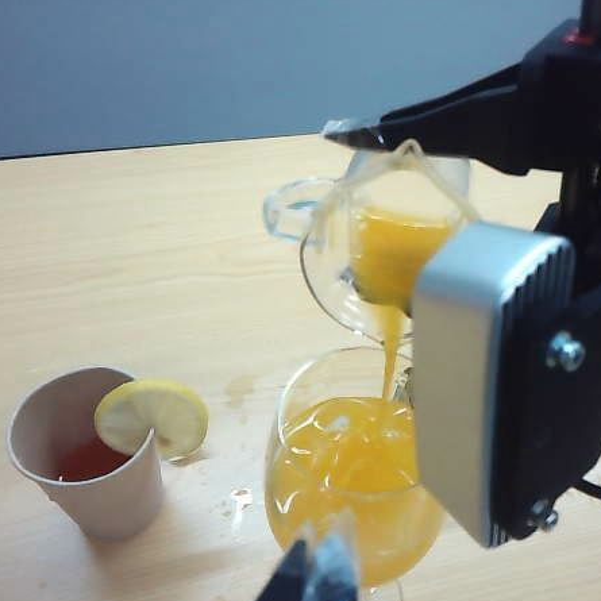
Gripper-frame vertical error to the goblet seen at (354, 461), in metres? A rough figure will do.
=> Down: 0.09 m.
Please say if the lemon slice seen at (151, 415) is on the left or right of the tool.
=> Left.
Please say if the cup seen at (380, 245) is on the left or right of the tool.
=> Right.
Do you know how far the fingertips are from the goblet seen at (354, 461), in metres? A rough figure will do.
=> 0.15 m.
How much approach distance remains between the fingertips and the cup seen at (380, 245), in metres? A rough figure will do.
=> 0.12 m.
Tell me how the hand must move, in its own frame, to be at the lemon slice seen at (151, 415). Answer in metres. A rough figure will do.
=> Left: 0.11 m, then down: 0.13 m, then forward: 0.20 m.
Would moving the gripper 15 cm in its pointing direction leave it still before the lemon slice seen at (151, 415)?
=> Yes.
